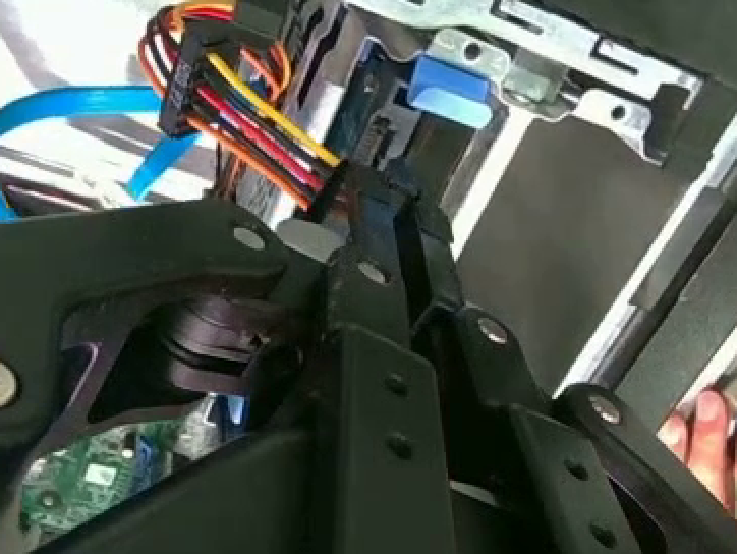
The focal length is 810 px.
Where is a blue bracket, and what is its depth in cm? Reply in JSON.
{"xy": [452, 90], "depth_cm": 16.3}
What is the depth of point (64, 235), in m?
0.092
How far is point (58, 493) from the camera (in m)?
0.396
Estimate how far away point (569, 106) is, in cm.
17.1
